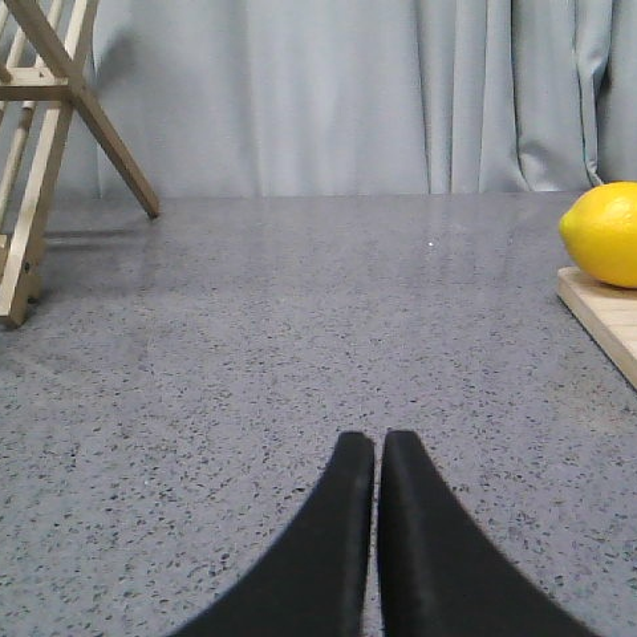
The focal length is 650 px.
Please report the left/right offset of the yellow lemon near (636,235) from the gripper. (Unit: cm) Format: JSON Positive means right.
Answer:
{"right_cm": 15.1}
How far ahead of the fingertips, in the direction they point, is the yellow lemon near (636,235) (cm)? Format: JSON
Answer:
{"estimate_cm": 26.4}
